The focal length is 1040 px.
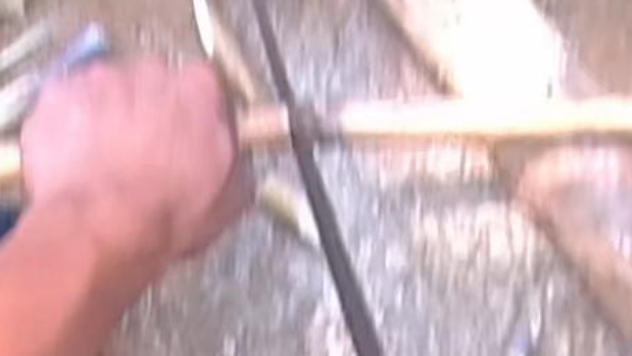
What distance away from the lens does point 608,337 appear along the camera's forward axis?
56.8 cm

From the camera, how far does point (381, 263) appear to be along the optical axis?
555 mm

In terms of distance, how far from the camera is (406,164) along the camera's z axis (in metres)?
0.569

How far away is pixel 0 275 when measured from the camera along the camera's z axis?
1.066 ft

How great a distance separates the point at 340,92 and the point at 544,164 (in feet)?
0.375

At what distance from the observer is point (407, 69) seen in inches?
22.66

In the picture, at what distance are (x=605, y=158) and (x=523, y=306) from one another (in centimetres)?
9.3

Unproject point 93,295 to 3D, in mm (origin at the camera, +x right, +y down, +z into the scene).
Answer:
(-72, 38, 329)

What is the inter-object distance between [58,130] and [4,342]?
144mm

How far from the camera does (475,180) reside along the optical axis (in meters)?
0.573

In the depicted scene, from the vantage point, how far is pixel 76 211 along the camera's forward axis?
1.204 ft

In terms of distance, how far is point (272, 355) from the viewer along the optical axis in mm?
538

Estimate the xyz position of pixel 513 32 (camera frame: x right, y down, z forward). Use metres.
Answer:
(0.096, -0.072, 0.528)

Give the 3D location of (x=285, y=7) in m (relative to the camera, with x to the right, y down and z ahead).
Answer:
(-0.017, -0.093, 0.569)

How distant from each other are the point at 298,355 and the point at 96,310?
224 mm

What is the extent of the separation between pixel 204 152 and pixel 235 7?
0.168 m

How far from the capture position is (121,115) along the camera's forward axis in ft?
1.363
